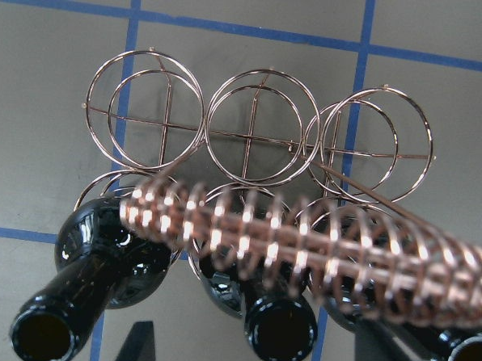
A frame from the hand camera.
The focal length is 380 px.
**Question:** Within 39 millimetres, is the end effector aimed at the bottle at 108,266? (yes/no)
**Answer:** no

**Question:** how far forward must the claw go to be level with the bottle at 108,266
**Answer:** roughly 30 millimetres

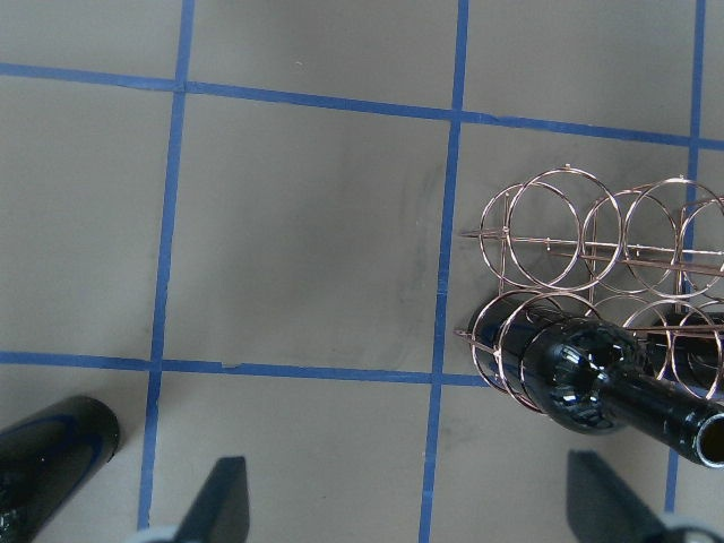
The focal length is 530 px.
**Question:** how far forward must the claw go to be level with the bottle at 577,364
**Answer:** roughly 149 millimetres

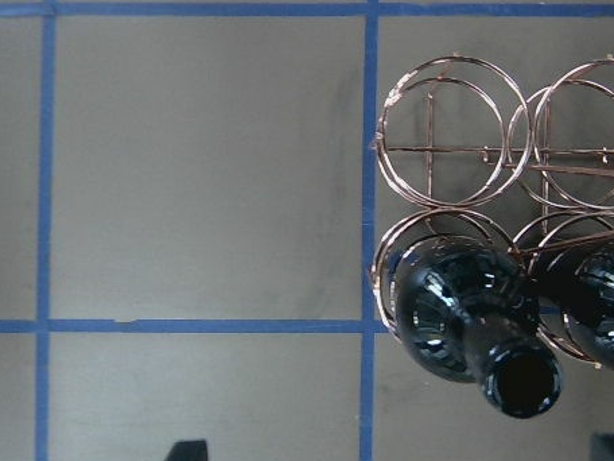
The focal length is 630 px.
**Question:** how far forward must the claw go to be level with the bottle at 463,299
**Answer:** roughly 134 millimetres

